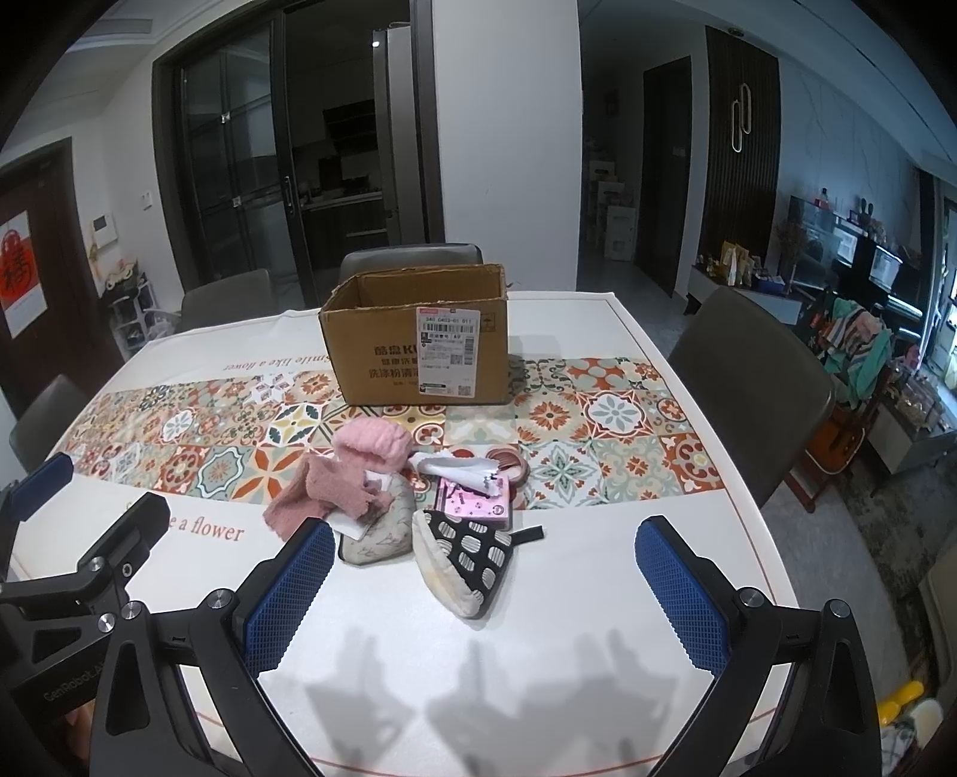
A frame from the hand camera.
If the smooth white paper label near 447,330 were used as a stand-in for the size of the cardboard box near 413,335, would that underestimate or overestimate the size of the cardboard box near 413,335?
underestimate
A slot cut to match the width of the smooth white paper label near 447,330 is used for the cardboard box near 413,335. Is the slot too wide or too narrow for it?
too narrow
